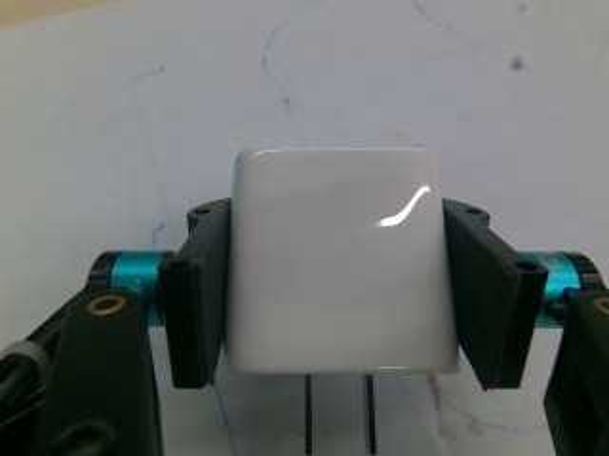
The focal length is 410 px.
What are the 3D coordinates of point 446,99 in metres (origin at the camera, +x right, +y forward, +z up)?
(0.053, 0.156, 0.048)

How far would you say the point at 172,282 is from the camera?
7.0cm

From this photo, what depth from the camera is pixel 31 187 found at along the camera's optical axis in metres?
0.141

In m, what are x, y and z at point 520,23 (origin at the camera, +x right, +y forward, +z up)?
(0.090, 0.172, 0.085)

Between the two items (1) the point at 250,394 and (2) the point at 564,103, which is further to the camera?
(2) the point at 564,103

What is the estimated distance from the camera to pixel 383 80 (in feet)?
0.525

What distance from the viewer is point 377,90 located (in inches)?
6.22

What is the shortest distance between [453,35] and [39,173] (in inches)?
6.62

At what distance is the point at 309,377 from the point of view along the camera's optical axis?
110 mm

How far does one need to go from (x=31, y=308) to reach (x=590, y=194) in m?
0.185

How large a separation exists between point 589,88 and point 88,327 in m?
0.184

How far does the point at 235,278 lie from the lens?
0.288ft

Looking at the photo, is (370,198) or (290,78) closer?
(370,198)

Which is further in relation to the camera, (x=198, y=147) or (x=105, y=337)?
(x=198, y=147)

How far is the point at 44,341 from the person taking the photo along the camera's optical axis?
6.9 centimetres

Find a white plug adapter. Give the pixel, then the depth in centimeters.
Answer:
(335, 257), 8.7 centimeters

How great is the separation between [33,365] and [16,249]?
0.279ft

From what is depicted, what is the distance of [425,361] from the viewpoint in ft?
0.279
